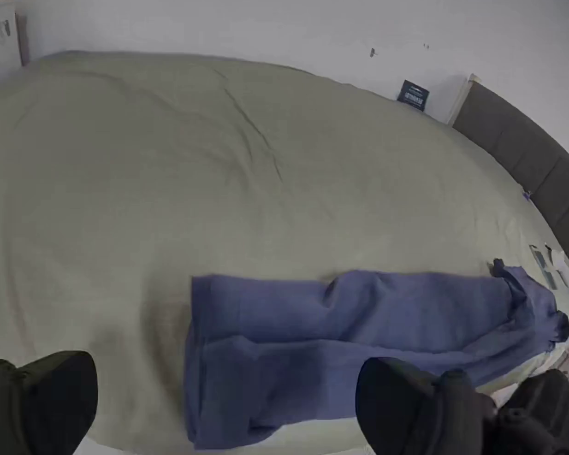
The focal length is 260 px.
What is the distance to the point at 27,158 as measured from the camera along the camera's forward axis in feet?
0.783

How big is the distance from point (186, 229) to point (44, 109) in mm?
458

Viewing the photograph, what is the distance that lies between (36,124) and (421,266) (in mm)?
654

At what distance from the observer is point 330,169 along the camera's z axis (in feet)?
1.314

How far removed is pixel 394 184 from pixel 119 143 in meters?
0.447

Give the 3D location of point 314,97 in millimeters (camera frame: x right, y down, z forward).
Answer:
(97, -366, 688)

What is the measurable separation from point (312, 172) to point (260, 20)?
2.958 ft

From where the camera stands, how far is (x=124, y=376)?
0.137 m

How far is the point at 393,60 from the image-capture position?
103.9 centimetres

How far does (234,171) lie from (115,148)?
0.563 ft

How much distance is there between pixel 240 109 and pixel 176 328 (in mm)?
430

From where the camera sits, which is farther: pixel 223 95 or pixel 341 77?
pixel 341 77

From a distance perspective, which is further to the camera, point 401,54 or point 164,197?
point 401,54

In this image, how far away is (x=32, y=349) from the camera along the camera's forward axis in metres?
0.118

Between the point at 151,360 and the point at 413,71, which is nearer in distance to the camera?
the point at 151,360

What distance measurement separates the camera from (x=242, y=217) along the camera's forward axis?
274 mm

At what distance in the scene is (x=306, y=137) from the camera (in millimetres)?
460

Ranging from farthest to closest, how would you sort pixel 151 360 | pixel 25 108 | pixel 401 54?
pixel 401 54 → pixel 25 108 → pixel 151 360

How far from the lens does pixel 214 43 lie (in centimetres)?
88.1

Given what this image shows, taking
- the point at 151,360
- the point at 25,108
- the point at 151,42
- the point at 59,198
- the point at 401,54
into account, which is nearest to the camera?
the point at 151,360

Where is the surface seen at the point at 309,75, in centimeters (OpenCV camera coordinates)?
(12.2, -59.7, 93.7)

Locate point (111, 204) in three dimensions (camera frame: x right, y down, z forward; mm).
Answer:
(-181, -26, 235)

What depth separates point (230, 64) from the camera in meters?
0.779
